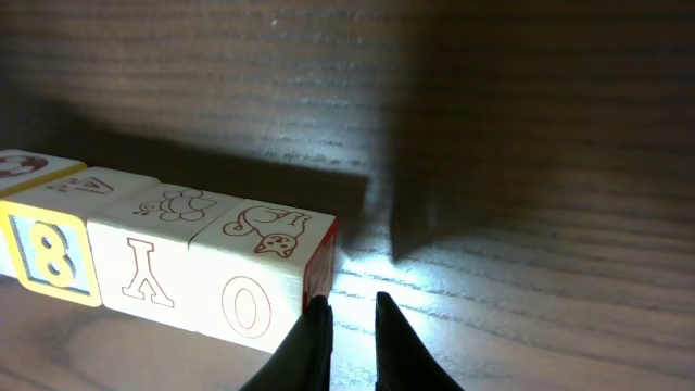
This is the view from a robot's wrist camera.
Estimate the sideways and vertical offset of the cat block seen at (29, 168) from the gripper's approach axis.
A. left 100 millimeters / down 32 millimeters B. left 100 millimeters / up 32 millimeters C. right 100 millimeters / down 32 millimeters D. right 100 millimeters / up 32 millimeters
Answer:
B
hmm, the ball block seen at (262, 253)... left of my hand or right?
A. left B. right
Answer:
A
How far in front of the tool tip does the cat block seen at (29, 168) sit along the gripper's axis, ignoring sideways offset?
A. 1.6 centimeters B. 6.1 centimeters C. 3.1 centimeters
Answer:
C
